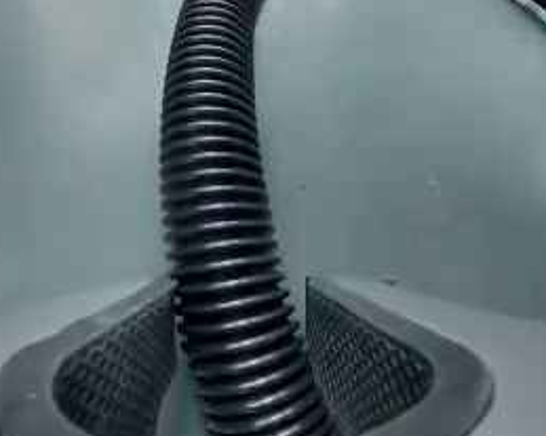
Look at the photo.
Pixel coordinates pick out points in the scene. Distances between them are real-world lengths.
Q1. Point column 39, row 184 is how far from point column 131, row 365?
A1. 87 millimeters

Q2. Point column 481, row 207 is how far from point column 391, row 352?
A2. 114 millimeters

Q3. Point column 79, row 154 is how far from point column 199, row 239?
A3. 69 millimeters

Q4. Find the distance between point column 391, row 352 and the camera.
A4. 82 millimeters

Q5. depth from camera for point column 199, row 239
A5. 112 millimeters

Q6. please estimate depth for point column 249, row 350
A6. 110 millimeters

